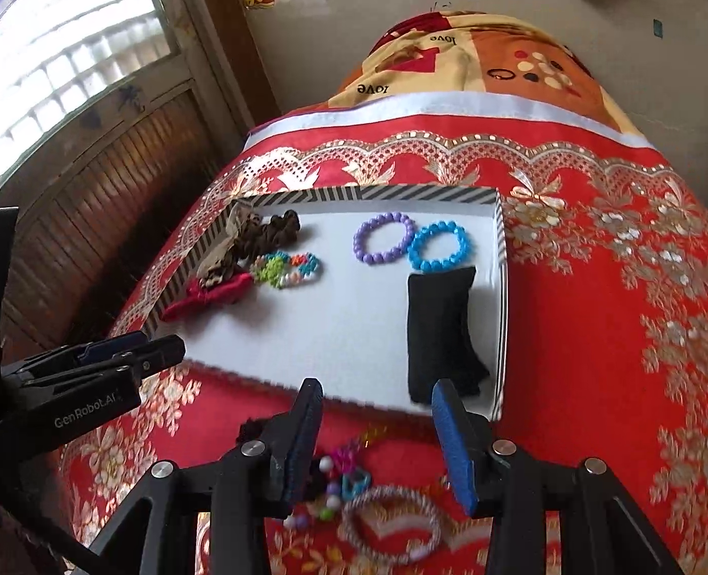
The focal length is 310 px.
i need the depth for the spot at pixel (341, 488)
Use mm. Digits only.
172
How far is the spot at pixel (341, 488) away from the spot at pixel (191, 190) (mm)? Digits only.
688
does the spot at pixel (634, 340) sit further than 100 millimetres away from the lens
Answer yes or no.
Yes.
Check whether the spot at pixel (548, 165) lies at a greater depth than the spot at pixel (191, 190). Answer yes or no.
No.
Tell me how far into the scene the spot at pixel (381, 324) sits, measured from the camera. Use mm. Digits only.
250
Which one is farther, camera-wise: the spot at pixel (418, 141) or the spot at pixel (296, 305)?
spot at pixel (418, 141)
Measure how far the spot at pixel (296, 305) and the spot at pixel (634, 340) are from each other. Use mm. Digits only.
302
